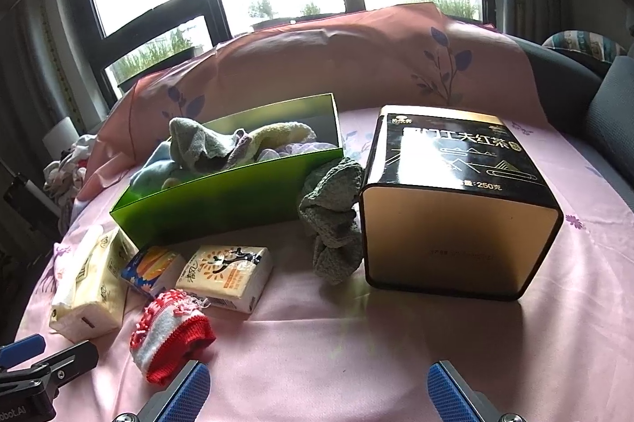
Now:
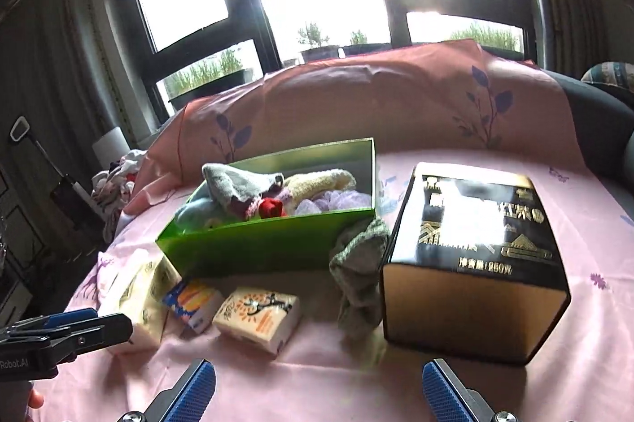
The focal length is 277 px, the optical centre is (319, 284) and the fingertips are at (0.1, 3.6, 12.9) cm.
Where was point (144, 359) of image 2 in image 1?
[107, 342]
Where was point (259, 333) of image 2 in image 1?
[228, 289]
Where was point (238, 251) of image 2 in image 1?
[198, 211]
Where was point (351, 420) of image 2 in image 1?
[344, 374]
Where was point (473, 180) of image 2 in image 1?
[444, 117]
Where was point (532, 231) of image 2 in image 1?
[512, 158]
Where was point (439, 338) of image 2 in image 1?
[426, 277]
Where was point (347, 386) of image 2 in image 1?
[334, 337]
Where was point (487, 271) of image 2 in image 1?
[475, 188]
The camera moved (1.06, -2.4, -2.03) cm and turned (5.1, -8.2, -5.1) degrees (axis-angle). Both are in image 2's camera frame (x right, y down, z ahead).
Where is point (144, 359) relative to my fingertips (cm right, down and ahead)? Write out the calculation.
In image 1: (107, 342)
Lens distortion: too large to triangulate
Depth: about 26.1 cm
Right of the camera: about -19.9 cm
Down from the camera: about 8.5 cm
Offset = (right, down, depth) - fingertips = (-19.9, 8.5, 26.1) - (0.1, 3.6, 12.9) = (-20.0, 4.9, 13.2) cm
Is that point where the fingertips would close? no
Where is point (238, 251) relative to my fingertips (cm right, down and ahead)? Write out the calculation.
In image 1: (198, 211)
Lens distortion: too large to triangulate
Depth: about 29.7 cm
Right of the camera: about -9.1 cm
Down from the camera: about -3.7 cm
Offset = (right, down, depth) - fingertips = (-9.1, -3.7, 29.7) - (0.1, 3.6, 12.9) = (-9.2, -7.3, 16.8) cm
Is that point where the fingertips would close? no
